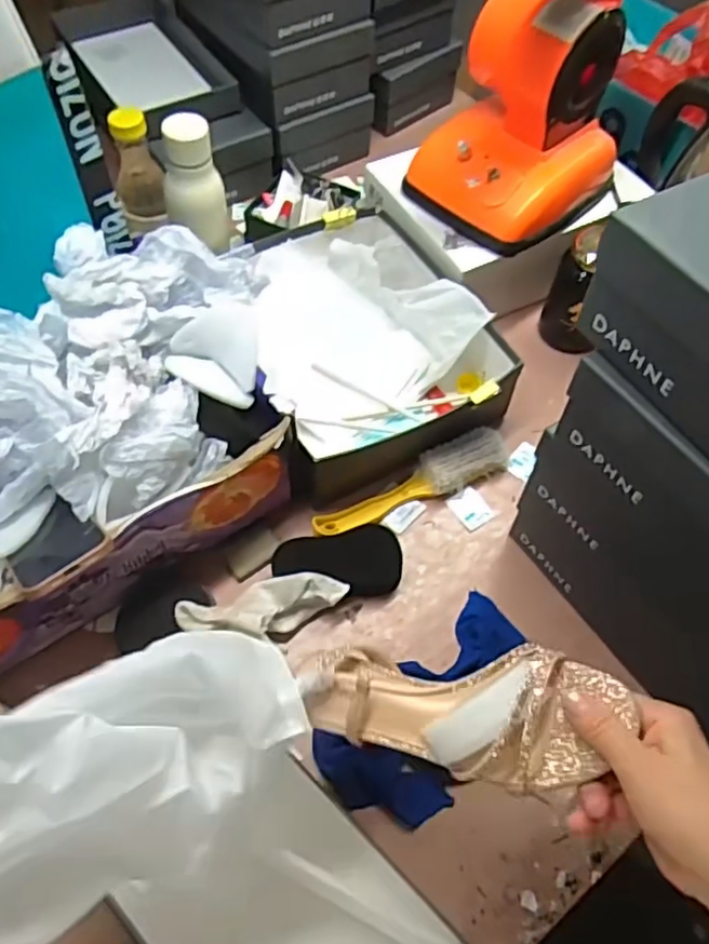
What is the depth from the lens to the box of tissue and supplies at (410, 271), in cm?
80.0
